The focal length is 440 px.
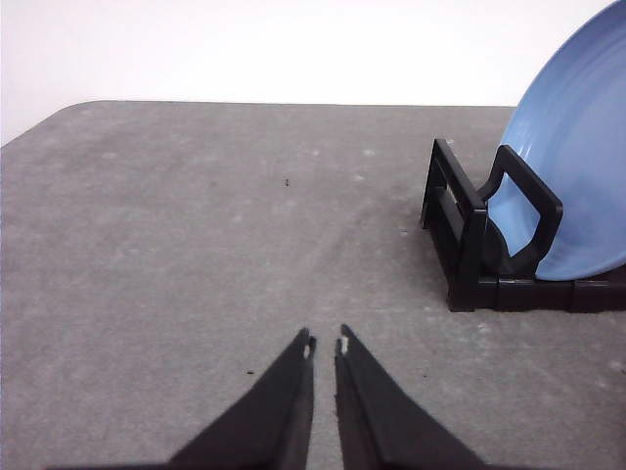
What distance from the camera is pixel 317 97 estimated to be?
0.710 metres

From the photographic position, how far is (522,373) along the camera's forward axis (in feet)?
0.857

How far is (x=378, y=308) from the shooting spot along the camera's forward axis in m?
0.306

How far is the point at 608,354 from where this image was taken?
10.80 inches

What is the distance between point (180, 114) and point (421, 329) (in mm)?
526

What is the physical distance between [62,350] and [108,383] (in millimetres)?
45

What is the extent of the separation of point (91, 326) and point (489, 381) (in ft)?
0.814

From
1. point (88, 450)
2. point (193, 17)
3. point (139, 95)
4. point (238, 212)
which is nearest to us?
point (88, 450)

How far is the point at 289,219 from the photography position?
40.7 centimetres

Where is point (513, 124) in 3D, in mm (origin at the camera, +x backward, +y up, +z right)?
(-394, 97, 165)

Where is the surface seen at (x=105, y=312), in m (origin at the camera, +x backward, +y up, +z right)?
(-0.299, -0.053, -0.148)

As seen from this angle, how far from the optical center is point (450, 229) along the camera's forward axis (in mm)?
328

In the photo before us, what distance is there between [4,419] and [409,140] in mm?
502

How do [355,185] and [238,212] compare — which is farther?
[355,185]

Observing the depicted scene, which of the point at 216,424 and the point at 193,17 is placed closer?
the point at 216,424

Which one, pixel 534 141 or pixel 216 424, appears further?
pixel 534 141

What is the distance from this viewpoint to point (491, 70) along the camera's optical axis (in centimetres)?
68.7

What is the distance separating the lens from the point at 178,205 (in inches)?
16.85

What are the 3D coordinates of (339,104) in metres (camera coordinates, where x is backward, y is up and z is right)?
(-0.716, 0.210, 0.023)

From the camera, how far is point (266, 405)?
8.4 cm

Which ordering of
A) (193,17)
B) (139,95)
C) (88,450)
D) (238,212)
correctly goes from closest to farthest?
(88,450) → (238,212) → (193,17) → (139,95)

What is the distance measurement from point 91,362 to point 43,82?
2.033 ft

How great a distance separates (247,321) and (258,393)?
20.9 cm
